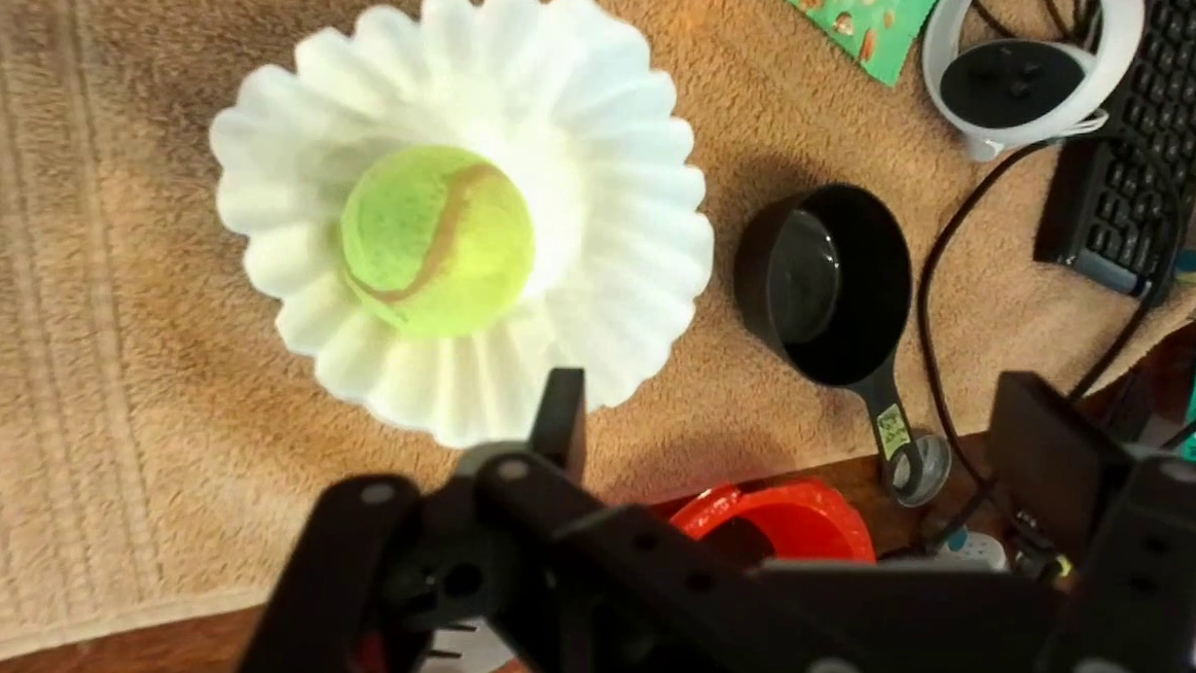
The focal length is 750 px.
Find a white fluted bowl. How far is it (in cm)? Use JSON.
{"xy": [637, 281], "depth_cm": 29.4}
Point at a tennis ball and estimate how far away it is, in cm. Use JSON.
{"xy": [437, 242], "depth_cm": 23.5}
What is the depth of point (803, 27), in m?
0.35
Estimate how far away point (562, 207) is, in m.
0.31
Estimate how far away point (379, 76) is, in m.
0.23
